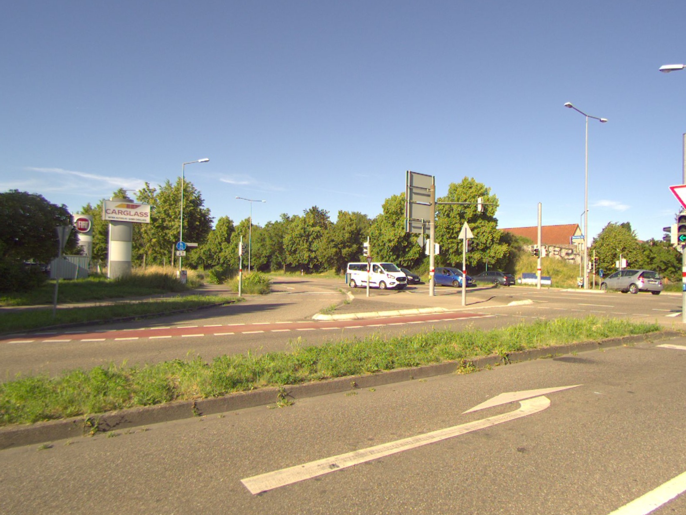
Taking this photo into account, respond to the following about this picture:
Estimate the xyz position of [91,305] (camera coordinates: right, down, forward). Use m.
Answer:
(-8.85, 1.60, 14.86)

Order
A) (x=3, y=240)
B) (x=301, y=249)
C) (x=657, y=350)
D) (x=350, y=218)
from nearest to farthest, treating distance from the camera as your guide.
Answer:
(x=657, y=350) < (x=3, y=240) < (x=350, y=218) < (x=301, y=249)

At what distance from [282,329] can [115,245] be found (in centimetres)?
2640

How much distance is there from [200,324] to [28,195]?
14.0 m

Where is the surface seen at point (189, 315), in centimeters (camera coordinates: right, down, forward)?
(-519, 187, 1442)

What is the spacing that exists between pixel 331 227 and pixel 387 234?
53.3 feet

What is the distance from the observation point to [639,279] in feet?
93.7

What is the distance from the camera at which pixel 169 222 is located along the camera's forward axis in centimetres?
3270

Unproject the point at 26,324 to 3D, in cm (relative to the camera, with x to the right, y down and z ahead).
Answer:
(-853, 175, 1132)

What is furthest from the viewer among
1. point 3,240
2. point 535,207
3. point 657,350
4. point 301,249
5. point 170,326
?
point 301,249

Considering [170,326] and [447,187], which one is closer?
[170,326]

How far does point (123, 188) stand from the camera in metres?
51.0

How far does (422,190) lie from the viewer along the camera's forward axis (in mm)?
25822

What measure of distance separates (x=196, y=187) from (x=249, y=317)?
24.6m

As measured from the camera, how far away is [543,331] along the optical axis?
30.4ft

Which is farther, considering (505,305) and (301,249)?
(301,249)

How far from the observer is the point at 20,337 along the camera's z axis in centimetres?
949

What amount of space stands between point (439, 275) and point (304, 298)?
17.8 meters

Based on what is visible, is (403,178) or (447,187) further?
(447,187)

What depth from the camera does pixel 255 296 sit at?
75.6 feet

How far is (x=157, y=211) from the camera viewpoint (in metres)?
34.0

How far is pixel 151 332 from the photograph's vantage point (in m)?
10.3

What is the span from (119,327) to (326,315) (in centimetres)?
620
